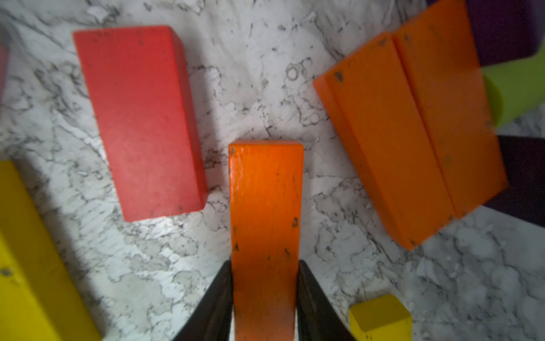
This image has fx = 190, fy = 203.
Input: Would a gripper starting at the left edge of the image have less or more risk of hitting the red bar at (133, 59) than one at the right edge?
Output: More
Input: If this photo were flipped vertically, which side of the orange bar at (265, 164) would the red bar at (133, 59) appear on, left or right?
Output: Left
